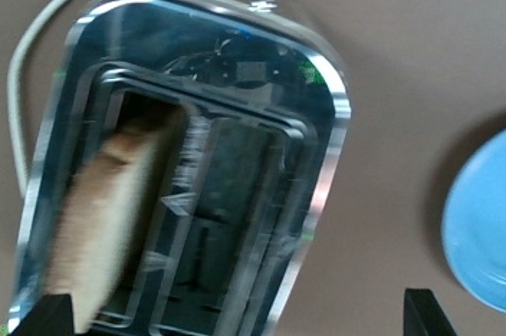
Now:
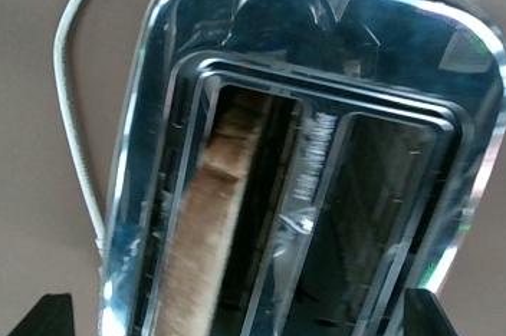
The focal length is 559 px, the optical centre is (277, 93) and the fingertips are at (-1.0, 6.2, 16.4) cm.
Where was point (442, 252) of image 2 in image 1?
[293, 239]
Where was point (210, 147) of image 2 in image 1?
[112, 139]
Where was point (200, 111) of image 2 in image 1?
[106, 109]
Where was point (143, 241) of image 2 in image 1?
[52, 211]
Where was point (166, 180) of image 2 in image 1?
[74, 164]
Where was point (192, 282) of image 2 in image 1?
[81, 235]
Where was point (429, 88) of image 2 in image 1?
[281, 103]
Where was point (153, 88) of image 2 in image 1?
[68, 88]
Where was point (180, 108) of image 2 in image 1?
[90, 106]
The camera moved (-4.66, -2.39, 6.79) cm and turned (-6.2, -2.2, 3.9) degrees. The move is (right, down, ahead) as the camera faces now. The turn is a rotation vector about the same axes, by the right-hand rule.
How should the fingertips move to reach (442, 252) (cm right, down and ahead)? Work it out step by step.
Match in image 1: (293, 239)
Lens distortion: small
Corrected for the turn = (293, 239) rotated by (6.2, 2.2, -3.9) degrees = (322, 174)
Shift in x = 322 - 442 = -120 px
Pixels from centre = 322 - 277 = 45 px
Depth = (focal length * move right - pixels from centre * move ahead) / shift = (559 * (-4.66) - 45 * 6.79) / (-120) = (-2604.94 - 305.55) / (-120) = -2910.49 / (-120) = 24.3 cm
Right of the camera = (x - centre x) * depth / focal length = (442 - 277) * 24.3 / 559 = 7.2 cm
Down from the camera = (y - centre y) * depth / focal length = (252 - 93) * 24.3 / 559 = 6.9 cm
Offset = (right, down, depth) - fingertips = (7.2, 6.9, 24.3) - (-1.0, 6.2, 16.4) = (8.2, 0.7, 7.9) cm
Between the fingers? no
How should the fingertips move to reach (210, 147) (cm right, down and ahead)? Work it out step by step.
Match in image 1: (112, 139)
Lens distortion: small
Corrected for the turn = (112, 139) rotated by (6.2, 2.2, -3.9) degrees = (137, 89)
Shift in x = 137 - 210 = -73 px
Pixels from centre = 137 - 277 = -140 px
Depth = (focal length * move right - pixels from centre * move ahead) / shift = (559 * (-4.66) - (-140) * 6.79) / (-73) = (-2604.94 - (-950.6)) / (-73) = -1654.34 / (-73) = 22.7 cm
Right of the camera = (x - centre x) * depth / focal length = (210 - 277) * 22.7 / 559 = -2.7 cm
Down from the camera = (y - centre y) * depth / focal length = (147 - 93) * 22.7 / 559 = 2.2 cm
Offset = (right, down, depth) - fingertips = (-2.7, 2.2, 22.7) - (-1.0, 6.2, 16.4) = (-1.7, -4.0, 6.3) cm
Between the fingers? no
